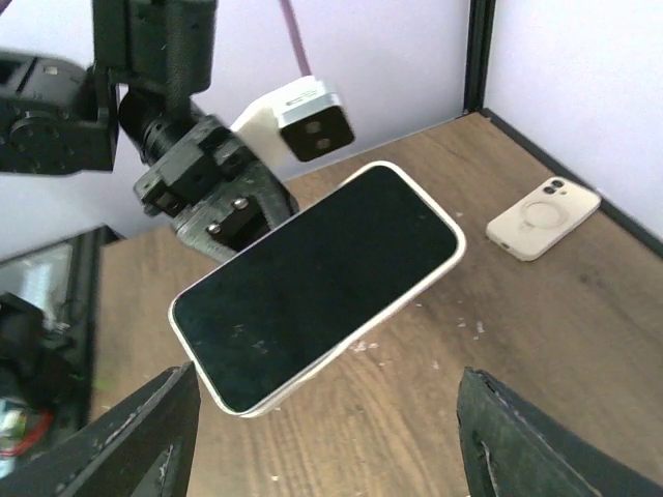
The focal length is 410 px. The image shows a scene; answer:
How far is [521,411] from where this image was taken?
71 mm

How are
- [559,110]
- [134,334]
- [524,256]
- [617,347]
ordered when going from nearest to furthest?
[617,347] < [524,256] < [134,334] < [559,110]

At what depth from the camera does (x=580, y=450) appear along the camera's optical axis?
0.061m

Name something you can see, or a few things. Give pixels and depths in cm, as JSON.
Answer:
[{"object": "ringed case", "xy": [544, 215], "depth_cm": 54.0}, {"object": "phone", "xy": [316, 300], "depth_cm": 20.3}]

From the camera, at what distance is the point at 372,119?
29.83 inches

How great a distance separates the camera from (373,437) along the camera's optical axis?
1.338ft

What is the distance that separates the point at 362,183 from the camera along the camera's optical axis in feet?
0.739

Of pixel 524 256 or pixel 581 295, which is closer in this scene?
pixel 581 295

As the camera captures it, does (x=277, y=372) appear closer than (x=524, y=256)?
Yes

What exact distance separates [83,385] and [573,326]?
0.589 m

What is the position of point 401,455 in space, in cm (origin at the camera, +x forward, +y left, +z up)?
(39.3, -7.0, -20.2)

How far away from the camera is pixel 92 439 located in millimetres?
62

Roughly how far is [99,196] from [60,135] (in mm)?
487

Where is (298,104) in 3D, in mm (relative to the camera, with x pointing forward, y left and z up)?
(240, 18, 86)

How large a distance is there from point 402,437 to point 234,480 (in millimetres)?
175

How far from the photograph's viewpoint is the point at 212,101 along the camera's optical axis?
0.638m

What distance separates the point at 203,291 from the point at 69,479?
159mm

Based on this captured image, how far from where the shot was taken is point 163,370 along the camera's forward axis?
1.652 feet
